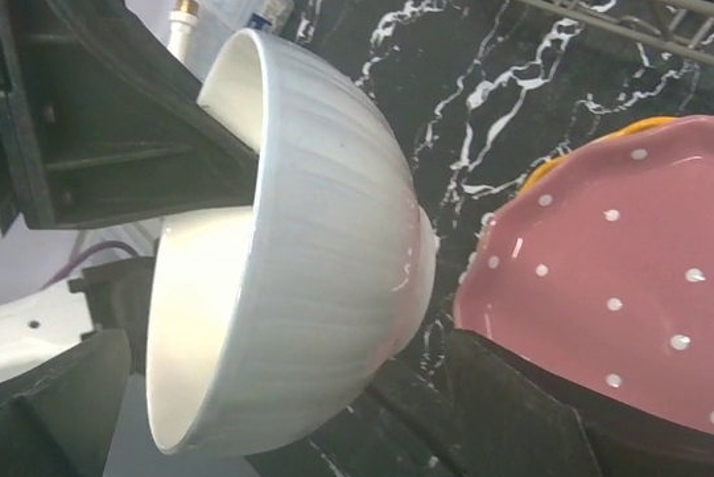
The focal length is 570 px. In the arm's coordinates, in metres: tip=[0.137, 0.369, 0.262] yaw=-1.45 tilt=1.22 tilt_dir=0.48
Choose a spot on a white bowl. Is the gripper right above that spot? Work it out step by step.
White bowl: at (294, 276)
Where the gripper would land: (580, 362)
Error right in the picture ≈ 0.027 m, after correcting for the viewing angle (in raw pixels, the point is left of the landing spot)
Error up in the picture ≈ 0.011 m
Picture right, in the arm's axes = (cos(yaw), sin(yaw)) = (cos(-1.45), sin(-1.45)) = (0.121, -0.993)
Picture up, in the arm's axes = (-sin(yaw), cos(yaw)) = (0.993, 0.121)
Move = error right * picture right + error up * picture up = 0.027 * (0.121, -0.993) + 0.011 * (0.993, 0.121) = (0.014, -0.025) m
Goal = tip + move = (0.137, 0.369) + (0.014, -0.025) = (0.151, 0.344) m
Length of the move = sqrt(0.014^2 + (-0.025)^2) = 0.029 m
Lined up (within 0.02 m)? 0.029 >= 0.02, so no
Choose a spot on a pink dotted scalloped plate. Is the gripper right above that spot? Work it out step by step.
Pink dotted scalloped plate: at (660, 275)
Where the gripper would land: (580, 362)
Error right in the picture ≈ 0.054 m
Error up in the picture ≈ 0.037 m
Picture right, in the arm's axes = (cos(yaw), sin(yaw)) = (cos(-1.45), sin(-1.45)) = (0.121, -0.993)
Picture up, in the arm's axes = (-sin(yaw), cos(yaw)) = (0.993, 0.121)
Move = error right * picture right + error up * picture up = 0.054 * (0.121, -0.993) + 0.037 * (0.993, 0.121) = (0.043, -0.049) m
Goal = tip + move = (0.137, 0.369) + (0.043, -0.049) = (0.180, 0.320) m
Length of the move = sqrt(0.043^2 + (-0.049)^2) = 0.065 m
Lined up (within 0.02 m)? 0.065 >= 0.02, so no
